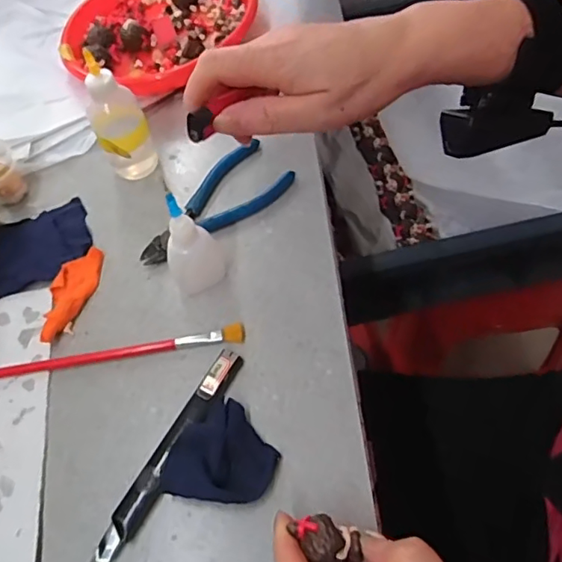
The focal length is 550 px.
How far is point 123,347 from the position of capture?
0.36 m

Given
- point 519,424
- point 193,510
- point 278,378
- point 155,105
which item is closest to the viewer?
point 193,510

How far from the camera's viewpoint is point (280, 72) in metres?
0.31

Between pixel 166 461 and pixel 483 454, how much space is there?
0.39 meters

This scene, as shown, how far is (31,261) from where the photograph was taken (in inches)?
15.67

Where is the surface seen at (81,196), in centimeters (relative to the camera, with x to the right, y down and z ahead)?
(-15.8, -6.7, 43.3)

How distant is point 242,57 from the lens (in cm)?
30.9

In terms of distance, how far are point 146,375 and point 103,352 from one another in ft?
0.11

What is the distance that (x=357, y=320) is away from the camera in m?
0.60

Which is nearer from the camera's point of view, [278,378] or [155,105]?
[278,378]

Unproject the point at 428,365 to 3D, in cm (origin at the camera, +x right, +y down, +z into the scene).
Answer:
(23.1, 13.3, 87.0)

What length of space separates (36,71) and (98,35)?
6.9cm

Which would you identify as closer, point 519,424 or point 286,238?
point 286,238

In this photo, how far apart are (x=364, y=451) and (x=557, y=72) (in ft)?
0.84

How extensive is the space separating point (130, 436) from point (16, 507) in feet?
0.24

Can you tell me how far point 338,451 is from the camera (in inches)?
12.53

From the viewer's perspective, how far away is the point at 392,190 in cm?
67.9

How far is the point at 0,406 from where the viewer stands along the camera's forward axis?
0.34m

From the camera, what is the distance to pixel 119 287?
0.39 meters

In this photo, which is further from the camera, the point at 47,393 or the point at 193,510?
the point at 47,393

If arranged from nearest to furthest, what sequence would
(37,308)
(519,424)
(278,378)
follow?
(278,378) → (37,308) → (519,424)

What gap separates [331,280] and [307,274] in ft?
0.06

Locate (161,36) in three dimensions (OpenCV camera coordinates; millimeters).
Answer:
(-111, -225, 506)
